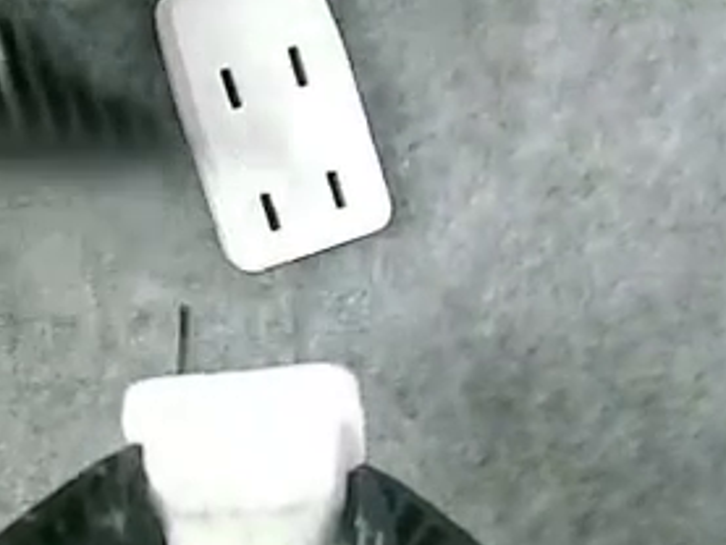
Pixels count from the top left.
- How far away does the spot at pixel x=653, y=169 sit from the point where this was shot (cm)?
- ~23.2 cm
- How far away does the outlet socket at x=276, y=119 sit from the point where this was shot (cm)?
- ~19.7 cm
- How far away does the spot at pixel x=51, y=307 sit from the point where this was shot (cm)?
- ~21.4 cm
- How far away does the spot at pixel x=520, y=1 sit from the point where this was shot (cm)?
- ~22.1 cm
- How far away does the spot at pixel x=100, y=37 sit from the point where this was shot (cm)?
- ~20.8 cm
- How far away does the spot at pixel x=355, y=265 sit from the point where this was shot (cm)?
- ~22.4 cm
